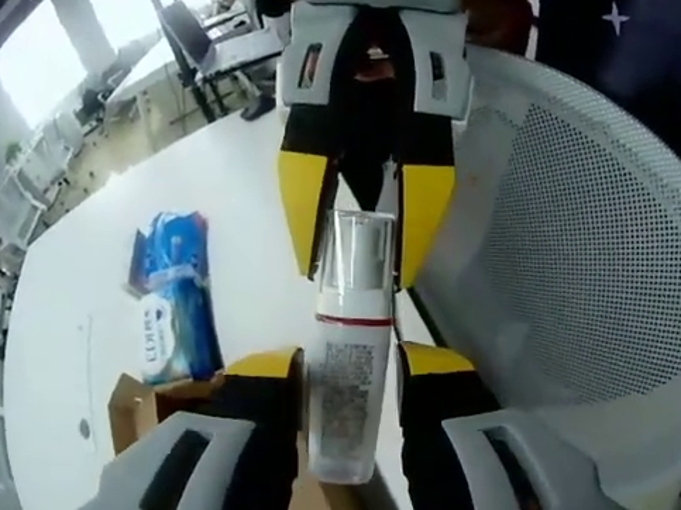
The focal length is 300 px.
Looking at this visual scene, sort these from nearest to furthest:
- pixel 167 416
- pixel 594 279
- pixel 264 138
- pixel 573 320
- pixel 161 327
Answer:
pixel 594 279 < pixel 573 320 < pixel 167 416 < pixel 161 327 < pixel 264 138

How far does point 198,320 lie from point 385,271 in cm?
33.6

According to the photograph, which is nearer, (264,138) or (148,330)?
(148,330)

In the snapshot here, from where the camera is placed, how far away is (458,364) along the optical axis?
0.087 metres

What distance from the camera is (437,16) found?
0.100 metres

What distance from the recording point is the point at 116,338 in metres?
0.397

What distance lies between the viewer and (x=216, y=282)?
0.419m

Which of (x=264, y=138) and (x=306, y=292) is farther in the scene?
(x=264, y=138)

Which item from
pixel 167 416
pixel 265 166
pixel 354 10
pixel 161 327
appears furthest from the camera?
pixel 265 166

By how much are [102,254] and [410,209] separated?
2.295ft

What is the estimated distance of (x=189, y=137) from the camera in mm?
676

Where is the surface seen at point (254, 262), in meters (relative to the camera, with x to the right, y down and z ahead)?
(-0.125, 0.013, 0.424)

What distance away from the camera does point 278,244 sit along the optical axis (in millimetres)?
432

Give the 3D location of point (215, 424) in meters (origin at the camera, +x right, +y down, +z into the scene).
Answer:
(-0.032, 0.045, 0.063)

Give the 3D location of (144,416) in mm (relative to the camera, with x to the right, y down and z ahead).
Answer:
(-242, 212, 275)

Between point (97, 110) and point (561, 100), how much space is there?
16.075 ft

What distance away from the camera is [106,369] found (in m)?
0.367

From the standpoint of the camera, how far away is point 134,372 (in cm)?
35.9

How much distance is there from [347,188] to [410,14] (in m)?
0.360

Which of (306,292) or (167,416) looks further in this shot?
(306,292)

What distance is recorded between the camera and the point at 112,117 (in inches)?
119.91

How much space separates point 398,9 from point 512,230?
20.2 cm

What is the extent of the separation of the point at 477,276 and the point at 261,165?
0.433 meters
